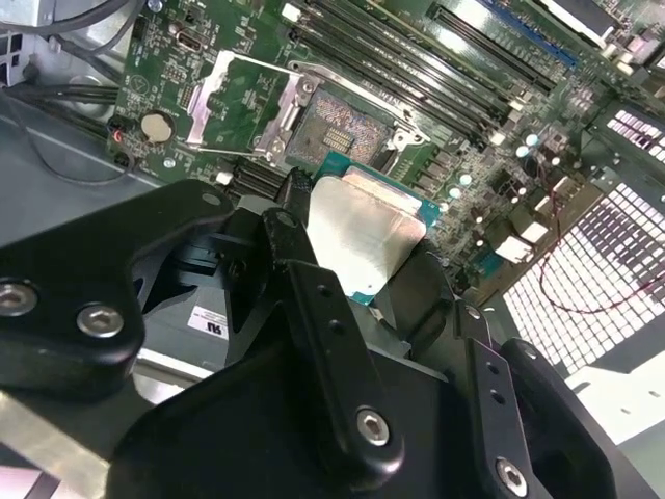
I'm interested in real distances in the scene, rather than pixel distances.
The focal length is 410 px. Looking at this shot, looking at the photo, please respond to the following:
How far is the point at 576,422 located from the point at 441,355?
0.033m

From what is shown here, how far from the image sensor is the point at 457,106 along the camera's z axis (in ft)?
0.878

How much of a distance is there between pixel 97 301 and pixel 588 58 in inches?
9.23

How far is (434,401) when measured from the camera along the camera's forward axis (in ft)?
0.273

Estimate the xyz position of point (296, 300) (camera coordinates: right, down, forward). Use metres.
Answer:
(-0.007, 0.010, 0.080)

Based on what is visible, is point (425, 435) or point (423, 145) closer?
point (425, 435)

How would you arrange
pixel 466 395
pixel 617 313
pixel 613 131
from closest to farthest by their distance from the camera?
1. pixel 466 395
2. pixel 617 313
3. pixel 613 131

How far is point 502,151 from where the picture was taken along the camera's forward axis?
286 millimetres

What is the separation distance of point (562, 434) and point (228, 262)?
0.291ft

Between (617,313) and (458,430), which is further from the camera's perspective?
(617,313)

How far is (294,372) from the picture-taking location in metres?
0.073

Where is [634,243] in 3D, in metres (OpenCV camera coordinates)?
(0.174, -0.002, 0.233)

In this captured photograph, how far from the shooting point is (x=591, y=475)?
0.276 feet

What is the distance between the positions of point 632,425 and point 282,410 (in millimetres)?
631

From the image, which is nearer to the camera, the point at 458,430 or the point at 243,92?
the point at 458,430

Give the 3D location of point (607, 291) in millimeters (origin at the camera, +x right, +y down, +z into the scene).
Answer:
(160, 25, 236)

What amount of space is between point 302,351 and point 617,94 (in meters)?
0.289

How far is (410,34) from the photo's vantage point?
0.242 m

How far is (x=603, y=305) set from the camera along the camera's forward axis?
234 mm

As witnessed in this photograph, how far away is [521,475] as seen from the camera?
0.220 ft

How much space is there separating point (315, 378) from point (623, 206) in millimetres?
262

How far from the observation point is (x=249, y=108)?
0.274 meters

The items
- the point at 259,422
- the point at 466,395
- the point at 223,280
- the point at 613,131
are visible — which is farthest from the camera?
the point at 613,131
